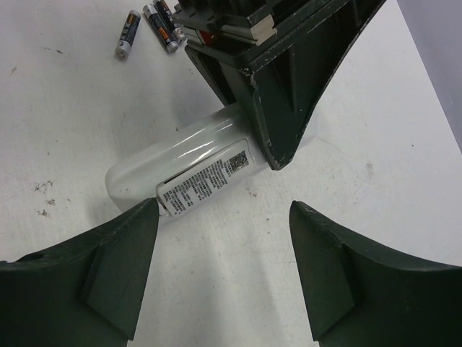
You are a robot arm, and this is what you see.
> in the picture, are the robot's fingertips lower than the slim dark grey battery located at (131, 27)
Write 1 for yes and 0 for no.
1
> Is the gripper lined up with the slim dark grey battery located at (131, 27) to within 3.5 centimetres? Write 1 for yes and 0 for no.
0
